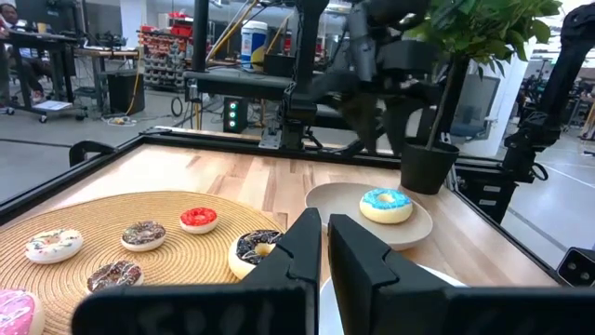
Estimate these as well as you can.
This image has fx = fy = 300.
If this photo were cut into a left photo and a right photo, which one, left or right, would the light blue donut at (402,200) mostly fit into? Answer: right
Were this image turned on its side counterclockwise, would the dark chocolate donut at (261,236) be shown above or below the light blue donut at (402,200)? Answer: below
